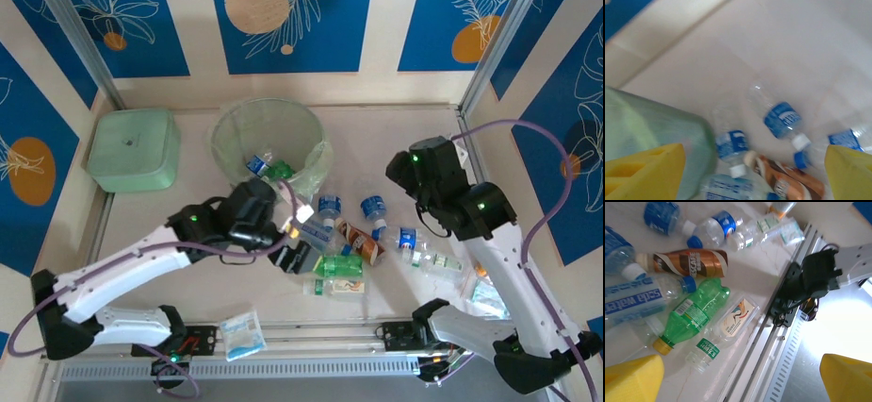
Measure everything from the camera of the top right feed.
Give your best guess for how wide the blue-label bottles located at (781, 119) is. Answer in cm.
=> 6.0
